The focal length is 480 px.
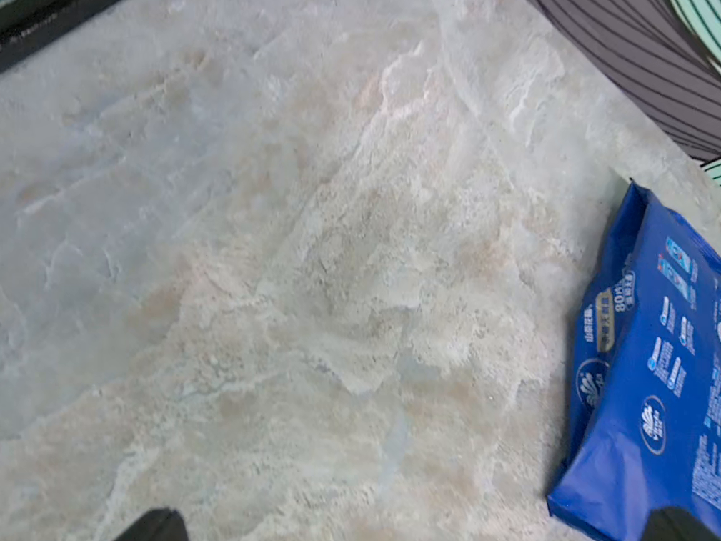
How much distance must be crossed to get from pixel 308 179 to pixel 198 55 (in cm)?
8.0

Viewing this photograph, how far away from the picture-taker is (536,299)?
28.0cm

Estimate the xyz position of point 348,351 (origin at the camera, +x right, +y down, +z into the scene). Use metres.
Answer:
(-0.004, 0.035, 0.226)

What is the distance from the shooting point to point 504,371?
25.3cm

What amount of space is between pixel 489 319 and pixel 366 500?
0.110 metres

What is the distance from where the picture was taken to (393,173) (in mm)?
272

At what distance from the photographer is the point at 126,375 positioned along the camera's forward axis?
0.631ft

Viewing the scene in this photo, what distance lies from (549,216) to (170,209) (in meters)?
0.226

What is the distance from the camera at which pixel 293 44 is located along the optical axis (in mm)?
278

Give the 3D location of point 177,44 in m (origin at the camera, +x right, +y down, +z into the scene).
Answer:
(-0.090, -0.106, 0.251)

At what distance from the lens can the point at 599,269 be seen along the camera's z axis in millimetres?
299

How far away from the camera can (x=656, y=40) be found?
0.391m

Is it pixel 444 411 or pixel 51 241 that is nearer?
pixel 51 241

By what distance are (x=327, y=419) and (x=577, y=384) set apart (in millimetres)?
140

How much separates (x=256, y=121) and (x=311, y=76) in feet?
0.152

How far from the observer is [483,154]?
0.305 meters

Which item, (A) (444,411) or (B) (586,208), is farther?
(B) (586,208)

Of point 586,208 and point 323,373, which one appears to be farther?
point 586,208

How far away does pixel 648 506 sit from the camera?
9.05 inches

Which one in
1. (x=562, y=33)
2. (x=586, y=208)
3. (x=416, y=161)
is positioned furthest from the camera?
(x=562, y=33)

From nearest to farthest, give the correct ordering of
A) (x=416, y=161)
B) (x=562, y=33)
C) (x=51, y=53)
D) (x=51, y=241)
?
(x=51, y=241)
(x=51, y=53)
(x=416, y=161)
(x=562, y=33)

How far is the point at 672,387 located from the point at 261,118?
10.23 inches

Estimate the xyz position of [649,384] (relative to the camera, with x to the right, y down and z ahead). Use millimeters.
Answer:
(155, 57, 242)
